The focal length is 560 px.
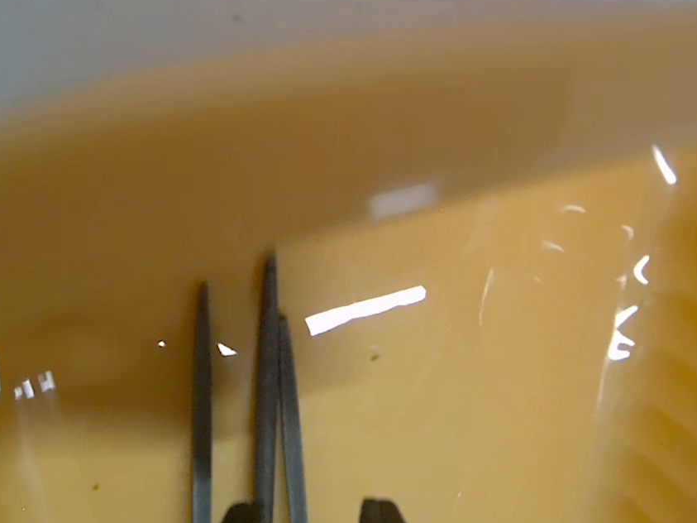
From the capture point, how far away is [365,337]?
4.38 inches

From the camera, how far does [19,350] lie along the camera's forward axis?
85mm

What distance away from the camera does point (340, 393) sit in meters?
0.116

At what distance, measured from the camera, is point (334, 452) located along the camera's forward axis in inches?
4.85

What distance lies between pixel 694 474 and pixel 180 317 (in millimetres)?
123

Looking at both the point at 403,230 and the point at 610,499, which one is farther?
the point at 610,499

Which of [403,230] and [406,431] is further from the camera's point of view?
[406,431]

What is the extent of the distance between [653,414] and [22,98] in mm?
151

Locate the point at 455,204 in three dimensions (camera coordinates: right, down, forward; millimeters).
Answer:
(20, -10, 105)

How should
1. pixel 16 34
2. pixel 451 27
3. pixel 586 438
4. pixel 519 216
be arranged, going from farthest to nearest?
pixel 586 438
pixel 519 216
pixel 451 27
pixel 16 34

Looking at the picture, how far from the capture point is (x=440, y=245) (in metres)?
0.108

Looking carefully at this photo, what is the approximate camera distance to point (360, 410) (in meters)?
0.120

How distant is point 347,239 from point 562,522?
0.393ft

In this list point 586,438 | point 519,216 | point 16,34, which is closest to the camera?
point 16,34

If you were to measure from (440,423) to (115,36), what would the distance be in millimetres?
101

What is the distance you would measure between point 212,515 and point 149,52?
8.8cm

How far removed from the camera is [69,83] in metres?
0.073

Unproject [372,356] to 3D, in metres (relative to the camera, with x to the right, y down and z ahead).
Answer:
(0.004, 0.017, 0.114)

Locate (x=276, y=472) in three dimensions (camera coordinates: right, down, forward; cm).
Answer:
(-1.5, 4.0, 11.8)

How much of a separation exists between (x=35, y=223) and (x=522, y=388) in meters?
0.109

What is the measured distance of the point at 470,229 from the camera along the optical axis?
10.9cm

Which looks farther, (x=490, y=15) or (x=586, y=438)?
(x=586, y=438)

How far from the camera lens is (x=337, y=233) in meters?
0.098
